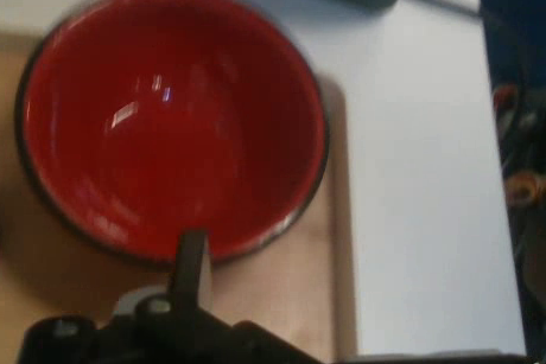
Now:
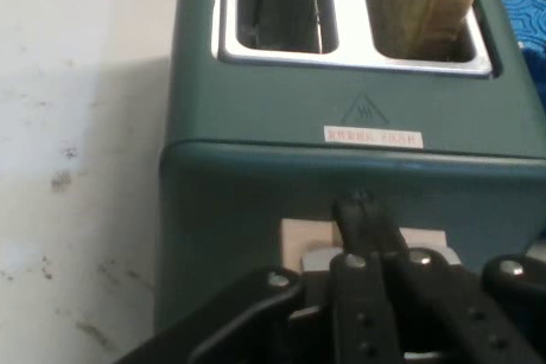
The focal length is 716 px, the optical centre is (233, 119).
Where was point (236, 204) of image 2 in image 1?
out of view
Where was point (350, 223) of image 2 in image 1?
out of view
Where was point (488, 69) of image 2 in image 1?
out of view
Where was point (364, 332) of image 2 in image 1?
on the gripper
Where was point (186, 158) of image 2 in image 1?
out of view
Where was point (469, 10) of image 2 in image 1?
out of view
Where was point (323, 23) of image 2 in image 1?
out of view
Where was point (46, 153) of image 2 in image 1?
out of view
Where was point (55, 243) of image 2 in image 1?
out of view
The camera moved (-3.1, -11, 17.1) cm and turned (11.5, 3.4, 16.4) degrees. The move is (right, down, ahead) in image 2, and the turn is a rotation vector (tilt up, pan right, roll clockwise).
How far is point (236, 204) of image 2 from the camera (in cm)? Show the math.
In image 1: out of view, so can't triangulate
Depth by eye ≈ 22.4 cm
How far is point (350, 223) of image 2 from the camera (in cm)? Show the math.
In image 1: out of view, so can't triangulate
Depth by eye ≈ 16.5 cm
